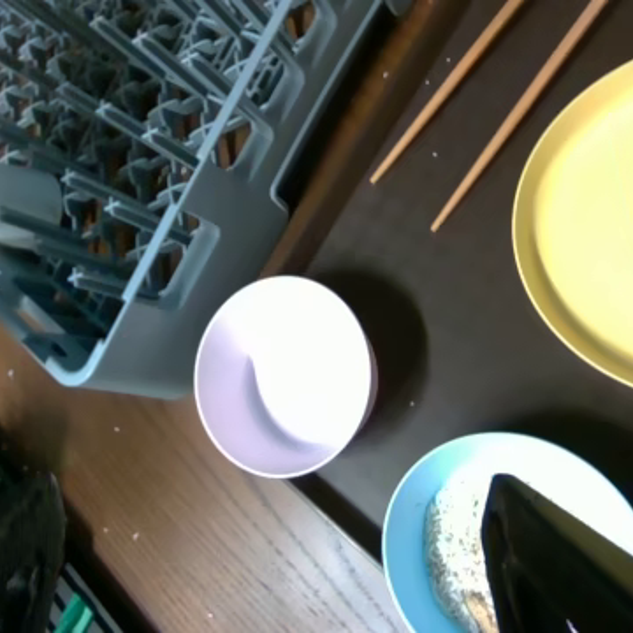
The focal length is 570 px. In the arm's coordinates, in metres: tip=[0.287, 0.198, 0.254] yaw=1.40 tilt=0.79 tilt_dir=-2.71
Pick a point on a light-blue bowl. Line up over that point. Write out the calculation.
Light-blue bowl: pixel (510, 454)
Spot straight below the gripper: (489, 459)
Gap right in the picture ≈ 0.010 m
Gap up in the picture ≈ 0.003 m
Picture right, in the arm's axes = (cos(yaw), sin(yaw)) = (cos(1.40), sin(1.40)) = (0.170, 0.985)
Picture up, in the arm's axes = (-sin(yaw), cos(yaw)) = (-0.985, 0.170)
Move = gap right · picture right + gap up · picture up = 0.010 · (0.170, 0.985) + 0.003 · (-0.985, 0.170) = (-0.001, 0.010) m
New position = tip + move = (0.287, 0.198) + (-0.001, 0.010) = (0.286, 0.208) m
Distance to move = √((-0.001)² + 0.010²) = 0.010 m
Lined up to begin with (within 0.02 m)? 0.010 < 0.02, so yes
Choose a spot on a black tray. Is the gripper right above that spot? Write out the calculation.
Black tray: pixel (479, 371)
Spot straight below the gripper: (489, 459)
Gap right in the picture ≈ -0.007 m
Gap up in the picture ≈ 0.047 m
Picture right, in the arm's axes = (cos(yaw), sin(yaw)) = (cos(1.40), sin(1.40)) = (0.170, 0.985)
Picture up, in the arm's axes = (-sin(yaw), cos(yaw)) = (-0.985, 0.170)
Move = gap right · picture right + gap up · picture up = -0.007 · (0.170, 0.985) + 0.047 · (-0.985, 0.170) = (-0.047, 0.001) m
New position = tip + move = (0.287, 0.198) + (-0.047, 0.001) = (0.240, 0.199) m
Distance to move = √((-0.047)² + 0.001²) = 0.047 m
Lined up (within 0.02 m)? 0.047 ≥ 0.02, so no
